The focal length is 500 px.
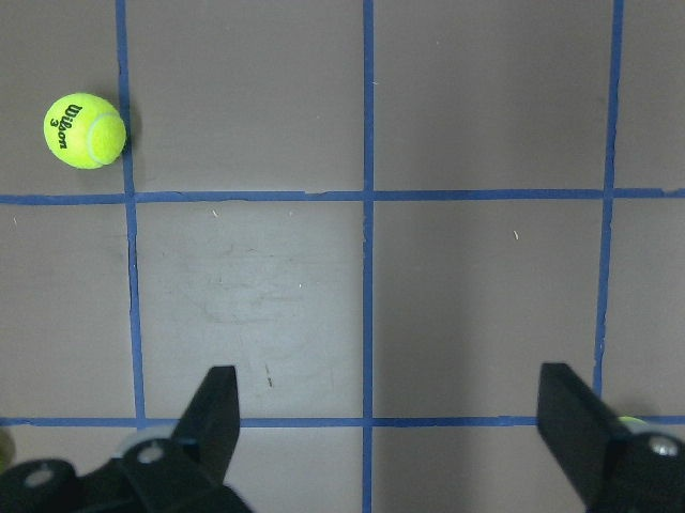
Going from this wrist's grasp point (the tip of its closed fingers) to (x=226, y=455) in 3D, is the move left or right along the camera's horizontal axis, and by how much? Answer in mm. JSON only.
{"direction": "left", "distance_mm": 44}

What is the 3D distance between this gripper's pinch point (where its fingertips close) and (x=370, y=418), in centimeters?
38.8

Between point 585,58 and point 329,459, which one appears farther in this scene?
point 329,459

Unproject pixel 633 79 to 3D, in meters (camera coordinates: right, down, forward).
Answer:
(0.274, -0.171, 0.485)

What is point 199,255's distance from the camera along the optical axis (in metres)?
0.51

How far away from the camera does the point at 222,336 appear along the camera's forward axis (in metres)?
0.51

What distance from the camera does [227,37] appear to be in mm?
481

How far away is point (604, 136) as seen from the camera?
1.611ft

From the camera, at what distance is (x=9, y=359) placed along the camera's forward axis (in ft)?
1.70

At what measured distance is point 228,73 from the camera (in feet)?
1.59

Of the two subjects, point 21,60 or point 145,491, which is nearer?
point 145,491

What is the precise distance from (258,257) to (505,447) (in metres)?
0.33

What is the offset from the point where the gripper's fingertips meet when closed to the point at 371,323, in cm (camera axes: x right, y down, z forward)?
(1.0, 3.1, 35.3)

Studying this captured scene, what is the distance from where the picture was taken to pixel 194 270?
0.51 meters

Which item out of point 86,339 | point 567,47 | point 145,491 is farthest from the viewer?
point 86,339

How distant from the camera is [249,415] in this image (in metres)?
0.52

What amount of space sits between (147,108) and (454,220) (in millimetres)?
322

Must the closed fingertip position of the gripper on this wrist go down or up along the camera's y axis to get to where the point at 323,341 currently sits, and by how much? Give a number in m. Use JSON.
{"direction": "down", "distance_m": 0.050}

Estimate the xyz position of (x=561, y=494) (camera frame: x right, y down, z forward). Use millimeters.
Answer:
(224, 256, 533)

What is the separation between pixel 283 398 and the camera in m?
0.52

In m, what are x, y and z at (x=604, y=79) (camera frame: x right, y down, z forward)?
(0.246, -0.171, 0.485)

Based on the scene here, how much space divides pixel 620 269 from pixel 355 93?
1.047ft

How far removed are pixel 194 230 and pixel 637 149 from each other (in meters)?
0.45

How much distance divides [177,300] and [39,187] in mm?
176

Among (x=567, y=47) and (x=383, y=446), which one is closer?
(x=567, y=47)

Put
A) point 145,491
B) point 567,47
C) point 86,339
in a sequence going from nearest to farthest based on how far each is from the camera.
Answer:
point 145,491 < point 567,47 < point 86,339

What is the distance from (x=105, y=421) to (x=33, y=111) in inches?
12.72
